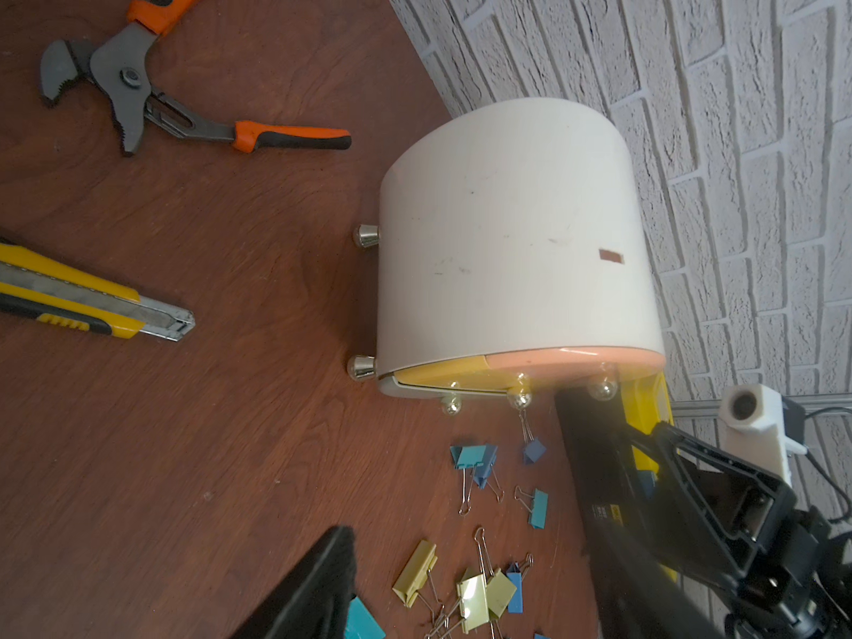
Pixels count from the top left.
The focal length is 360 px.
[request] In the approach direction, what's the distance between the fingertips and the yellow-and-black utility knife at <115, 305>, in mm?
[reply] roughly 126 millimetres
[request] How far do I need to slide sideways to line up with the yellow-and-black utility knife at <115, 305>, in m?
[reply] 0.205 metres left
